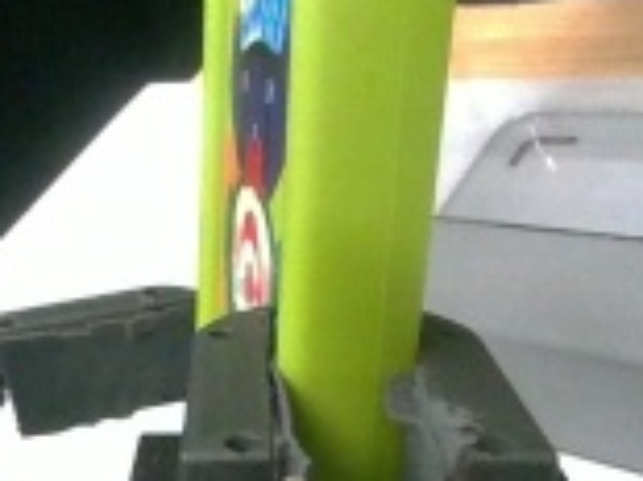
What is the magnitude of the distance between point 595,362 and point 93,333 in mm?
193

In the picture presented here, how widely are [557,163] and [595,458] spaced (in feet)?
0.48

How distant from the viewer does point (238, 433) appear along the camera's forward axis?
0.08 meters

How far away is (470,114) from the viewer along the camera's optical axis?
43.3cm

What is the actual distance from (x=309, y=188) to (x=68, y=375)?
9.2cm

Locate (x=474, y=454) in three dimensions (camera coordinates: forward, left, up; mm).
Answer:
(75, -13, -18)

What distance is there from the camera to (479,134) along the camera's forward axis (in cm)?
41.7

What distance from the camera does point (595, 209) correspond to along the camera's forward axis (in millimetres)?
352

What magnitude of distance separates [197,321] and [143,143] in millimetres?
397

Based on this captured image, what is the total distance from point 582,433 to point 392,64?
0.22 metres

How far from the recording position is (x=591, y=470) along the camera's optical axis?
269 mm

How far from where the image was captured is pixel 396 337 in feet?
0.29

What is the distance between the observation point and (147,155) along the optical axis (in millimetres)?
531

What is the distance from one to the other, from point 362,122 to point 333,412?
2.8cm

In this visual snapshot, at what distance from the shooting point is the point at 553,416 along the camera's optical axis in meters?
0.29

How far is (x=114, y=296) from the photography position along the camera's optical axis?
0.554 ft

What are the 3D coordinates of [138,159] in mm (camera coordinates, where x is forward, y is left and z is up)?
(533, 108, 47)

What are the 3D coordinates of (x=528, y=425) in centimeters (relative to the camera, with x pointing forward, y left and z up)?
(8.0, -1.8, -1.6)
